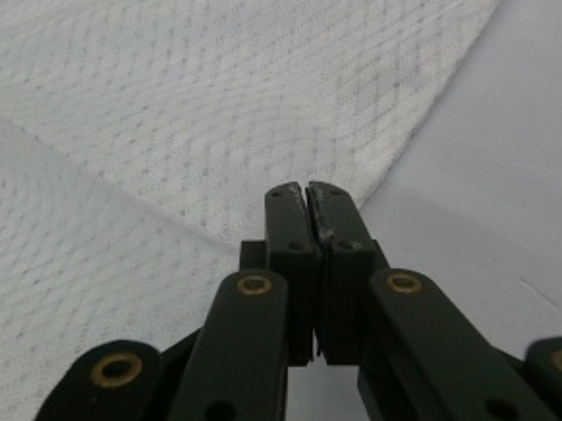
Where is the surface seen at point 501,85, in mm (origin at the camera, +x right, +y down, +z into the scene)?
(69, -39, 131)

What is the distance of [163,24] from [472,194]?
0.134 m

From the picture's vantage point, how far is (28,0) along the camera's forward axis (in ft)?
0.638

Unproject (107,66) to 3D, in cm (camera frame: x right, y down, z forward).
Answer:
(-7.1, -5.9, 16.9)

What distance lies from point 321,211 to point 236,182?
0.054m

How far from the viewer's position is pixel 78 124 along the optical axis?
160mm

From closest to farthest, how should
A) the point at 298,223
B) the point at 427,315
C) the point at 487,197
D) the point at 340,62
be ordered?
1. the point at 427,315
2. the point at 298,223
3. the point at 487,197
4. the point at 340,62

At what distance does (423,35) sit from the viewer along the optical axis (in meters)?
0.144

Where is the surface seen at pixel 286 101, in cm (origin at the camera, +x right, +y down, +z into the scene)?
(0.2, -3.8, 14.5)

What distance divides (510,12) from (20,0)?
21.1 cm

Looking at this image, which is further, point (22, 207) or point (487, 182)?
point (22, 207)

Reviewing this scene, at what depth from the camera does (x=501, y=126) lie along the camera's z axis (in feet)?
0.413

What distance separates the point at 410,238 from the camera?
4.71 inches

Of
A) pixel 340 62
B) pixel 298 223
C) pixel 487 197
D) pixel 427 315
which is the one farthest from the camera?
pixel 340 62

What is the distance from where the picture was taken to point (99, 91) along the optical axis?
0.167 meters

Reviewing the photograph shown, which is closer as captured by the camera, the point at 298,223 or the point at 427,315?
the point at 427,315

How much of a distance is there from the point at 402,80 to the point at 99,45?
0.123 meters

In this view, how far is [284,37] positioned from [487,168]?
8.6cm

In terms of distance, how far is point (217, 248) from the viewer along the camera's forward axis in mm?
129

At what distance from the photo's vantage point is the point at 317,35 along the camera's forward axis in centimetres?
15.3

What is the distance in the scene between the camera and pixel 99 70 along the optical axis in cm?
17.0

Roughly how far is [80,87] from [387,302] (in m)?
0.156

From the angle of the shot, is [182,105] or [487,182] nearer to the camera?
[487,182]
